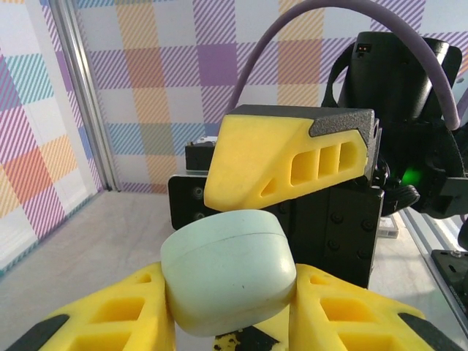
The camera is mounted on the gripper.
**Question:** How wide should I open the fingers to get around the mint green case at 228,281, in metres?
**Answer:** Close to 0.035 m.

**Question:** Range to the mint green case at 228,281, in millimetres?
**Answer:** 69 mm from the camera.

